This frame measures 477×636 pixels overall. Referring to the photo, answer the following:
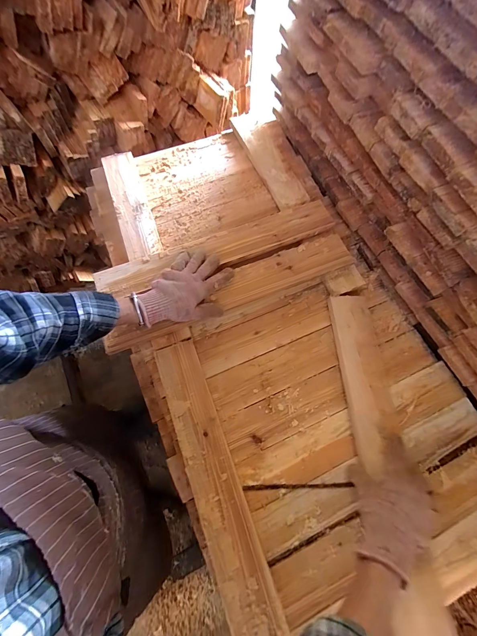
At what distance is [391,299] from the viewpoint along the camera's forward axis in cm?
58.3

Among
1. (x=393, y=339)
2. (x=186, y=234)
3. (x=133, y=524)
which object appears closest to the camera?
(x=133, y=524)

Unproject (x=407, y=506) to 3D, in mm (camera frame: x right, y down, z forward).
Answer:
(216, 242, 365)

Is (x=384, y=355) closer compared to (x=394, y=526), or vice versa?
(x=394, y=526)

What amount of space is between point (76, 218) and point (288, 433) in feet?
2.92

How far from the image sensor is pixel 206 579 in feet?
3.31

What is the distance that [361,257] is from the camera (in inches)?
24.58

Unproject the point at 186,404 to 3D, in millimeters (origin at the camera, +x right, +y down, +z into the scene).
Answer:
(-86, 143, 473)

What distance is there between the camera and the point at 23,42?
1.956 feet

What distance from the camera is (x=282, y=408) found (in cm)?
49.6

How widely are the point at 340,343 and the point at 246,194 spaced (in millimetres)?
406

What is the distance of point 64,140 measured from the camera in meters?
0.71

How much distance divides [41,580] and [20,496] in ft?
0.21

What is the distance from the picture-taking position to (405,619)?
1.252 ft

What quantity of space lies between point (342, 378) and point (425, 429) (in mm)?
162

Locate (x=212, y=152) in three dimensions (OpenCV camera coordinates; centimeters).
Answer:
(-6.5, -41.6, 71.5)

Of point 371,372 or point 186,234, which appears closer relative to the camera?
point 371,372

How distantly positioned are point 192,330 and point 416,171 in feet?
1.46

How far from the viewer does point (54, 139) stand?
27.26 inches

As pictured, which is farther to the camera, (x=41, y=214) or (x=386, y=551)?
(x=41, y=214)

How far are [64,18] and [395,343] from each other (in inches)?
33.50

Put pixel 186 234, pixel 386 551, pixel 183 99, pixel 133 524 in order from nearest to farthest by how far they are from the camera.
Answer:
pixel 386 551, pixel 133 524, pixel 186 234, pixel 183 99

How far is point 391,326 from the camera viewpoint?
562 millimetres
